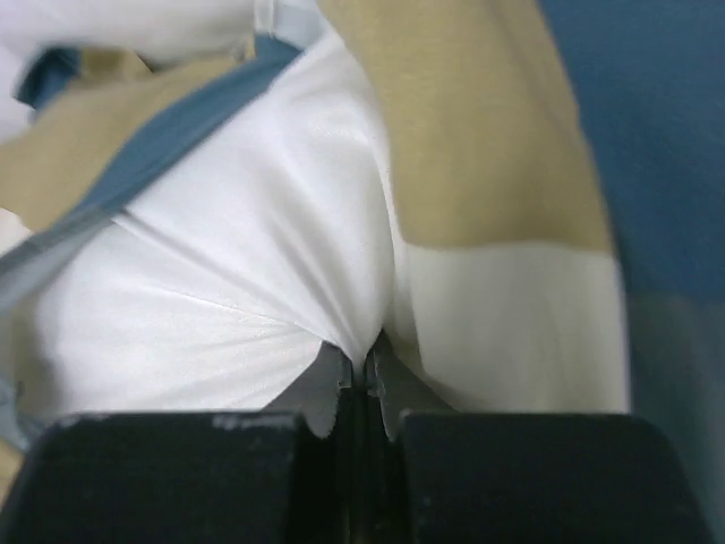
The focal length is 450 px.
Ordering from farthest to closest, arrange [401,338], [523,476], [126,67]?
[126,67], [401,338], [523,476]

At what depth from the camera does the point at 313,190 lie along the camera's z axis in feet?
0.465

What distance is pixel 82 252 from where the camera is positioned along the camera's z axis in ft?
0.588

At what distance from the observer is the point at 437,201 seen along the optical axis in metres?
0.127

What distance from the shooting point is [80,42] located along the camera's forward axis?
297mm

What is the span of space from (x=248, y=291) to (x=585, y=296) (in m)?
0.104

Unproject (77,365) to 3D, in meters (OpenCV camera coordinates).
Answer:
(-0.112, 0.034, 0.170)

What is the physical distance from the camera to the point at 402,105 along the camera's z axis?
0.133 meters

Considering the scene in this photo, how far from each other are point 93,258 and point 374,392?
0.143 m

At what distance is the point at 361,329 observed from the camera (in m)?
0.123

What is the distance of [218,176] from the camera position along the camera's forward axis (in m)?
0.161

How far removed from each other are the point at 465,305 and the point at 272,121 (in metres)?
0.094

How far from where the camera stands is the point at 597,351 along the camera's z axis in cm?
12.9

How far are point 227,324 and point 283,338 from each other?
0.022 metres

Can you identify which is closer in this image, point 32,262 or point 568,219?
point 568,219

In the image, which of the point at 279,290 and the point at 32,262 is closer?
the point at 279,290

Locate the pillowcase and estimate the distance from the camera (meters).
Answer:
[487,170], 0.129 meters

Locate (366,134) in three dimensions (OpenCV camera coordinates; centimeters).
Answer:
(0.0, -4.5, 14.1)
